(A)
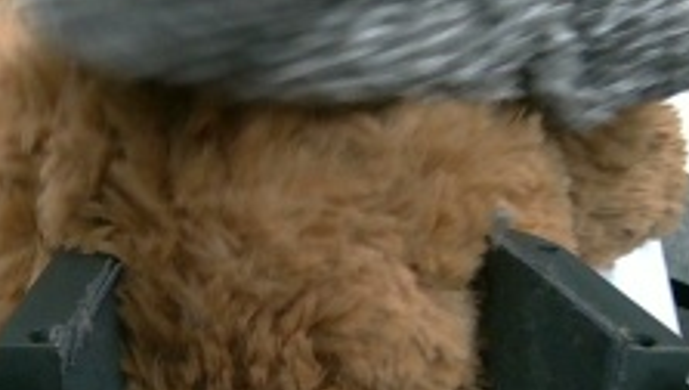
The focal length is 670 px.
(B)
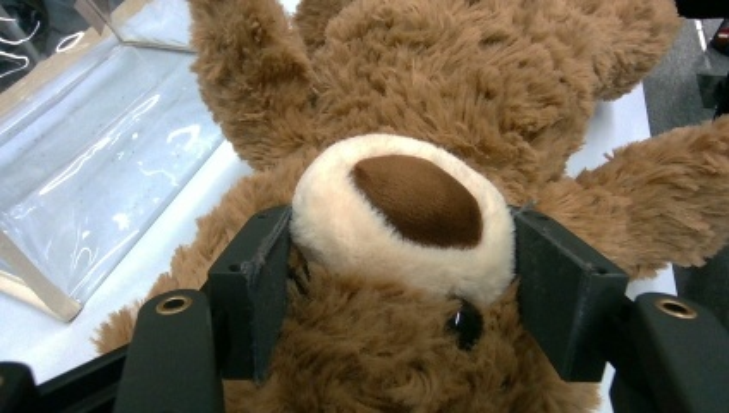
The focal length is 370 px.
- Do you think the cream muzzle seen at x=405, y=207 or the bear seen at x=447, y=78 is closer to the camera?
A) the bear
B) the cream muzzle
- B)
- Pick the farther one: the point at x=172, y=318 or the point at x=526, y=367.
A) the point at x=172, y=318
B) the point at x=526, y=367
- B)
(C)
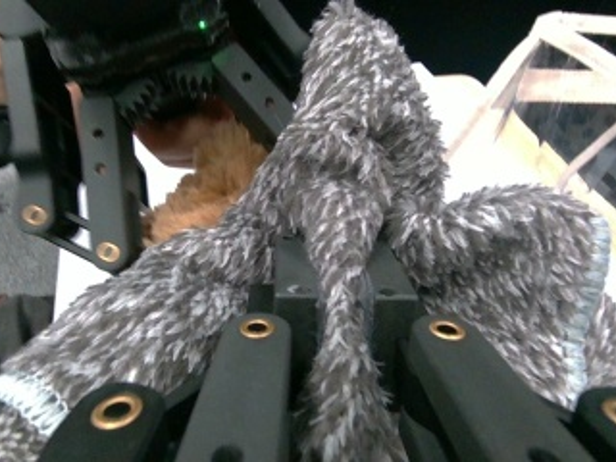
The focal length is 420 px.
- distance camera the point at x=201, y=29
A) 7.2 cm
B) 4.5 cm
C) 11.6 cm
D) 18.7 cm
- C)
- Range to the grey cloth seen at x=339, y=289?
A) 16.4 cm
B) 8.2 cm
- B)
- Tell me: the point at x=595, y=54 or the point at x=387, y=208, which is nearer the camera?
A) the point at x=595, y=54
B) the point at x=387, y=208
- B)
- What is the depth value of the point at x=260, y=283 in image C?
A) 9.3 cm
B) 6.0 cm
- A)
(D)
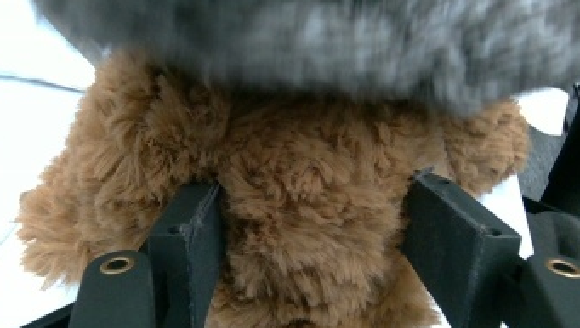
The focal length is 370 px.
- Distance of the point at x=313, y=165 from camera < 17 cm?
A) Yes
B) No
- A)
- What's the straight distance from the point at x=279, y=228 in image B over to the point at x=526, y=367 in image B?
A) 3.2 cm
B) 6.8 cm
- B)
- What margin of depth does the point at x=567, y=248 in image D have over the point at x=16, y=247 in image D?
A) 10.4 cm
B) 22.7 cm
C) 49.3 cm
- A)
